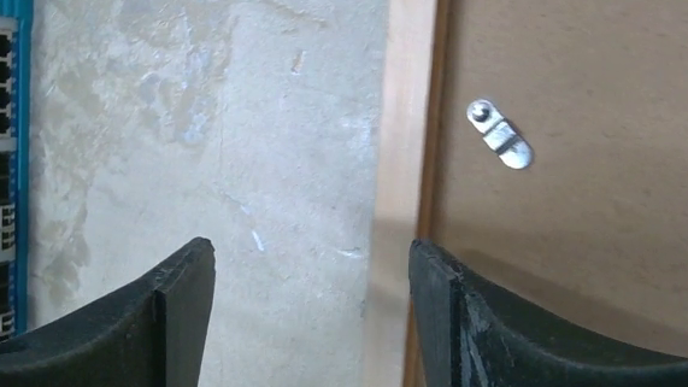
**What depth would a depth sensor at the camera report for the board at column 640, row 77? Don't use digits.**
thirteen centimetres

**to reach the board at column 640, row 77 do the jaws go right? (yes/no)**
yes

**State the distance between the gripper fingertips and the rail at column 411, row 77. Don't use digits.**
six centimetres

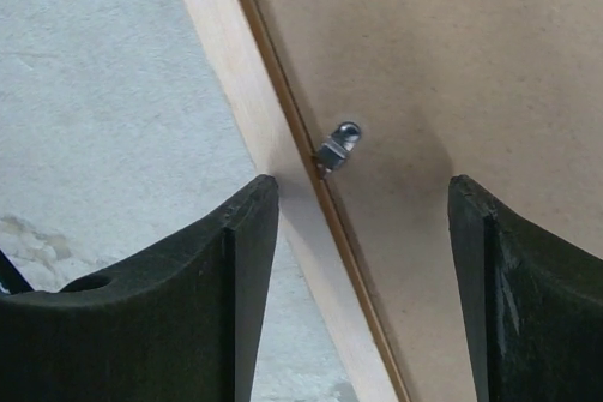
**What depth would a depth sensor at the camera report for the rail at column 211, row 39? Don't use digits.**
fourteen centimetres

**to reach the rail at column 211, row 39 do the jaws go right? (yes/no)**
no

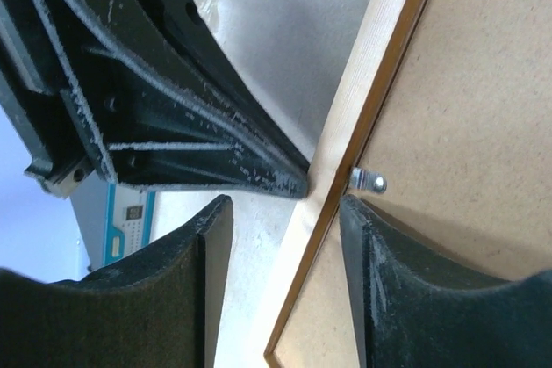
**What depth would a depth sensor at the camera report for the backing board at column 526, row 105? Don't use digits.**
ten centimetres

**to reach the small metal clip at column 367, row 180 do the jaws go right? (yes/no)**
yes

